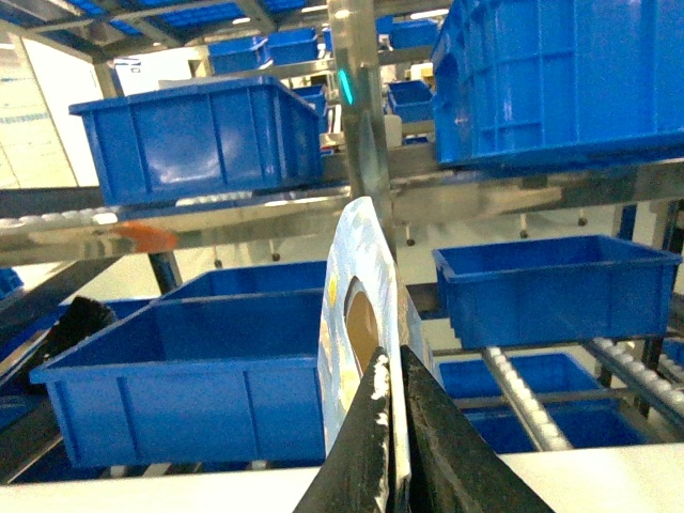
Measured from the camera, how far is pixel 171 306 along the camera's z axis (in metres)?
0.937

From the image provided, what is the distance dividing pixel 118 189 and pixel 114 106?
0.136m

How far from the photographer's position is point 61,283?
90.5cm

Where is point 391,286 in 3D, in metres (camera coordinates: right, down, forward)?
(0.009, 0.006, 0.106)

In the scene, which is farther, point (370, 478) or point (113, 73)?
point (113, 73)

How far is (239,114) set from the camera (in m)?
0.693

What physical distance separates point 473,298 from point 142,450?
67.5cm

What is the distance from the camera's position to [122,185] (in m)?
0.731

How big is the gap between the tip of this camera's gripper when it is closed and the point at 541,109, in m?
0.355

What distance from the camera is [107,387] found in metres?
0.617

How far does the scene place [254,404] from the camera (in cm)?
61.0

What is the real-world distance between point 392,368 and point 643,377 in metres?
0.863

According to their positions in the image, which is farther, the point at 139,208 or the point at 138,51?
the point at 138,51

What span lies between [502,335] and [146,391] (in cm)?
70.9

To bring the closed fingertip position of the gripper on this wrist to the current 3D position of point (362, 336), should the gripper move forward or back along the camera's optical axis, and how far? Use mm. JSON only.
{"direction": "forward", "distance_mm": 43}

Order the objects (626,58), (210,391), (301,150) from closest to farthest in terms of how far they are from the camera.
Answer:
(626,58), (210,391), (301,150)

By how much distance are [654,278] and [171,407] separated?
95.1cm

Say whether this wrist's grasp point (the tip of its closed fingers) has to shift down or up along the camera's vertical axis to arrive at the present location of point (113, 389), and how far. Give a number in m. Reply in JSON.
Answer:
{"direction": "down", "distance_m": 0.160}

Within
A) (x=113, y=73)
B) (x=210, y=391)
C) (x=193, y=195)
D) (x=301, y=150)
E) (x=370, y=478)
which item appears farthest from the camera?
(x=113, y=73)

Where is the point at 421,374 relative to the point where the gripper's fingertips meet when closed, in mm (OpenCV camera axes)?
(5, -1, -16)

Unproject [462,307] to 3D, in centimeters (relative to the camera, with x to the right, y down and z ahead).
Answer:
(23.6, 9.4, 93.6)

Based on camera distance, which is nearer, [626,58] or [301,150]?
[626,58]

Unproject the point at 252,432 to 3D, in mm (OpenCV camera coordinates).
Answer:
(-146, 245, 620)

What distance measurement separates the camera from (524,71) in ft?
1.236

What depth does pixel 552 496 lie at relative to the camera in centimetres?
47.5

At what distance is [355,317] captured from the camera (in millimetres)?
147

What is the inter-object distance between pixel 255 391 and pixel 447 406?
57.2cm
